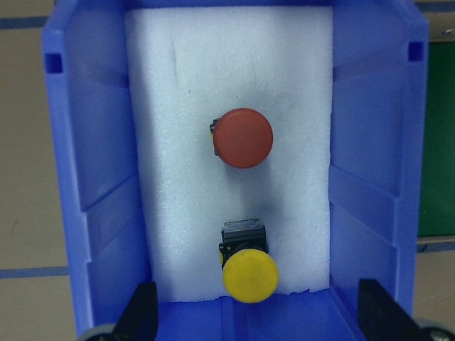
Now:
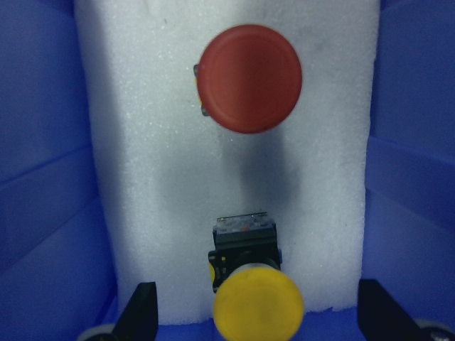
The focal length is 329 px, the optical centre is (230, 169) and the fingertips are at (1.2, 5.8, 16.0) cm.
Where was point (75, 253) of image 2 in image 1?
[128, 246]
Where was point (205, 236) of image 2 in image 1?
[216, 236]
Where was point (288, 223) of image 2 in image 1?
[274, 226]
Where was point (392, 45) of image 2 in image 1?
[340, 105]
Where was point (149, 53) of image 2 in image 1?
[179, 112]
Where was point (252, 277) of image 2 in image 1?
[246, 255]
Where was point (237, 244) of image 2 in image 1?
[238, 238]
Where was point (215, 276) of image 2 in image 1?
[223, 260]
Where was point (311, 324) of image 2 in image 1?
[293, 301]
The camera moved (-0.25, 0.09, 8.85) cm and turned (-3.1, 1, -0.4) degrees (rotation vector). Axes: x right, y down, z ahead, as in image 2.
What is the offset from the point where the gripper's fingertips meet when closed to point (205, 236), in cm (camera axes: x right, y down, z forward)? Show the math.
In image 1: (216, 236)
Lens distortion: small, but there's too little parallax to triangulate reliably
Depth ≈ 20.7 cm
Right of the camera = (x − centre x) × depth ÷ focal length = (205 − 230) × 20.7 ÷ 329 = -1.6 cm
Down from the camera = (y − centre y) × depth ÷ focal length = (236 − 169) × 20.7 ÷ 329 = 4.2 cm
From the fingertips = (right, down, depth) − fingertips = (-1.6, 4.2, 20.7) − (1.2, 5.8, 16.0) = (-2.8, -1.6, 4.7) cm
Between the fingers? no
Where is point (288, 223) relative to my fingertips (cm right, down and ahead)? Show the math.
In image 1: (274, 226)
Lens distortion: small
With the camera's turn undone = (274, 226) rotated by (3.1, -1, 0.4) degrees = (268, 208)
Disparity in x = 268 − 288 = -20 px
Pixels from centre = 268 − 230 = 38 px
Depth = (focal length × move right − pixels from centre × move ahead) ÷ disparity = (329 × (-0.25) − 38 × 8.85) ÷ (-20) = (-82.25 − 336.3) ÷ (-20) = -418.55 ÷ (-20) = 20.9 cm
Right of the camera = (x − centre x) × depth ÷ focal length = (288 − 230) × 20.9 ÷ 329 = 3.7 cm
Down from the camera = (y − centre y) × depth ÷ focal length = (223 − 169) × 20.9 ÷ 329 = 3.4 cm
From the fingertips = (right, down, depth) − fingertips = (3.7, 3.4, 20.9) − (1.2, 5.8, 16.0) = (2.5, -2.4, 4.9) cm
Between the fingers? no
